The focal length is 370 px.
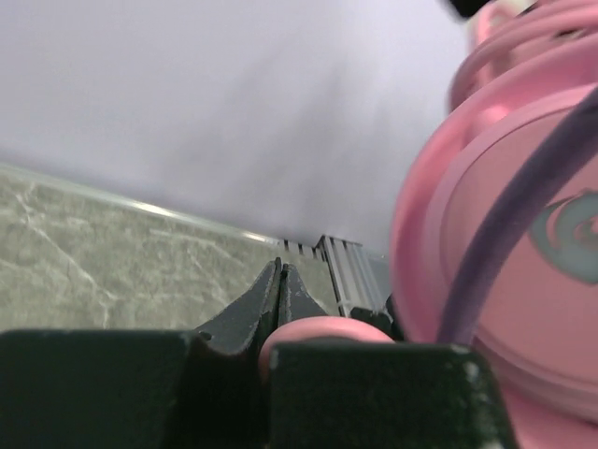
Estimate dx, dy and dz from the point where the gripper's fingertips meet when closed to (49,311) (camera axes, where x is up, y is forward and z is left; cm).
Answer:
(-7.3, 24.3, 26.3)

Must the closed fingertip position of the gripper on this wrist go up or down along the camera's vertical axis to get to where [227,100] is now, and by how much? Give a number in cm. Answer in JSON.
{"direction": "up", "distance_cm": 21.6}

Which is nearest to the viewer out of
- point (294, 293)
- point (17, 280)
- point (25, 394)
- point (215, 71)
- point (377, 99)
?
point (25, 394)

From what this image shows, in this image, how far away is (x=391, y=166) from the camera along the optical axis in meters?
0.676

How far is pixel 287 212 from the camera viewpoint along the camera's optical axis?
709 millimetres

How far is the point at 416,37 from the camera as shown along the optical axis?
55.5cm

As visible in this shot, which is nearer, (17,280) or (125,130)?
(17,280)

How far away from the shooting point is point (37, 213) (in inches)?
19.38

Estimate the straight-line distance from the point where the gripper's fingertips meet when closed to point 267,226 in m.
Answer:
0.574

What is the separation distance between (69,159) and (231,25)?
1.117 feet

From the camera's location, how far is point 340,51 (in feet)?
1.808

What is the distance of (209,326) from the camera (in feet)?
0.267

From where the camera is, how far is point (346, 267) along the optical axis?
693 millimetres

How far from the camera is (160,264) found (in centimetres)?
51.0

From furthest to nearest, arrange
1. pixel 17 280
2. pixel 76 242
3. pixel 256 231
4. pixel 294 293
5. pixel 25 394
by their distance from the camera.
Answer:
pixel 256 231
pixel 76 242
pixel 17 280
pixel 294 293
pixel 25 394

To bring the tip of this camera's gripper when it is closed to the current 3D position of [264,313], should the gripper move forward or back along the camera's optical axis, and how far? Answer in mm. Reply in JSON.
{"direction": "back", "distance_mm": 59}

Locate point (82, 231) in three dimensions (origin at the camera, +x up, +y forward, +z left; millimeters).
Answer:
(-6, 500, 296)

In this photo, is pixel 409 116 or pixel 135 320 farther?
pixel 409 116

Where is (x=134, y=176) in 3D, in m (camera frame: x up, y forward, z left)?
(0.087, 0.626, 0.281)

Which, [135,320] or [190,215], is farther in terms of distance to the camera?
[190,215]

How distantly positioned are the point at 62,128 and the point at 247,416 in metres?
0.647

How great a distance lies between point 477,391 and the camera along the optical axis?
0.030 m

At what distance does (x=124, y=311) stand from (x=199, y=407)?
0.440 meters

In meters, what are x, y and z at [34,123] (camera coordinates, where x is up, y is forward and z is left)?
(0.159, 0.558, 0.407)

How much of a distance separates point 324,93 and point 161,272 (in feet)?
1.211

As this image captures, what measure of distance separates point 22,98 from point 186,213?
29.4 cm

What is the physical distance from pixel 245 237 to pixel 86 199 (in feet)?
0.833
